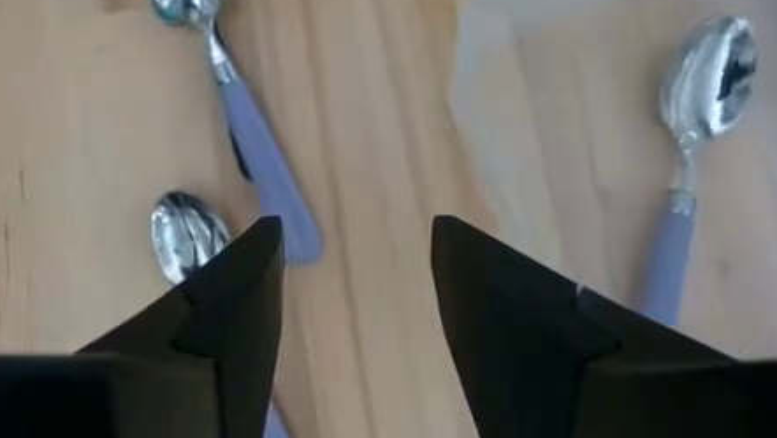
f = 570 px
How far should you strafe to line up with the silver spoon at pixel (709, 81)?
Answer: Approximately 0.149 metres to the right.
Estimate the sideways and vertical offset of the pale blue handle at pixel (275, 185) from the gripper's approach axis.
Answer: It's 0.027 metres to the left and 0.050 metres down.
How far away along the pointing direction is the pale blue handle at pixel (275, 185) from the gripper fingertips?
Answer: About 0.128 metres, forward only.
